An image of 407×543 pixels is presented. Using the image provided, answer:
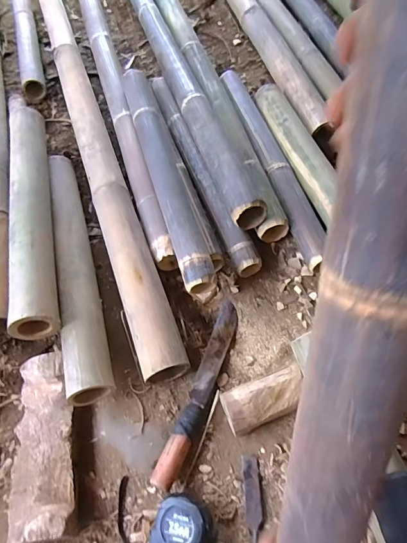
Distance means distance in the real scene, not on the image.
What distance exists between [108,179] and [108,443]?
54.4 centimetres

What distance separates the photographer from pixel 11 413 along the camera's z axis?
69.6 centimetres

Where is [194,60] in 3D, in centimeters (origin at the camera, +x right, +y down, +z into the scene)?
(-2.6, -59.2, 104.3)

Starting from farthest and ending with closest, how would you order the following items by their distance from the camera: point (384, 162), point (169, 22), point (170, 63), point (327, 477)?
point (169, 22), point (170, 63), point (327, 477), point (384, 162)

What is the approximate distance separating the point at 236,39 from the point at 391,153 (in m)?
1.262

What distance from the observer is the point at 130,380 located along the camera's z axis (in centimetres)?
69.8

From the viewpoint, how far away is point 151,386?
0.688m

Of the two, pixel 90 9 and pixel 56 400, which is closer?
pixel 56 400

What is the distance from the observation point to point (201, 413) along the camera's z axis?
0.631m

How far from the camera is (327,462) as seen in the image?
24.0 centimetres

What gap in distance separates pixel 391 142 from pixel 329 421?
0.537 feet

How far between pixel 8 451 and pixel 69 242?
0.401m

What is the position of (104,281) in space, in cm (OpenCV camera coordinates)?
(-21.4, 2.2, 80.9)

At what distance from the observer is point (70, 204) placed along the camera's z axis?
0.853m

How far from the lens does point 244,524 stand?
1.863 feet

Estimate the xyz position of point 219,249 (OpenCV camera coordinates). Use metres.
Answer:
(0.032, -0.044, 0.762)

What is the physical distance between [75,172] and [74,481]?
0.716m

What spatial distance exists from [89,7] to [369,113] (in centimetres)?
141.7

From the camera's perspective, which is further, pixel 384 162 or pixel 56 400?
pixel 56 400

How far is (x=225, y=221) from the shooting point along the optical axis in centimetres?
77.5

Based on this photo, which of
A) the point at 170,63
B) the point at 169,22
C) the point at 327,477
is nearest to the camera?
the point at 327,477

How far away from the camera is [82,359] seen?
2.048 ft
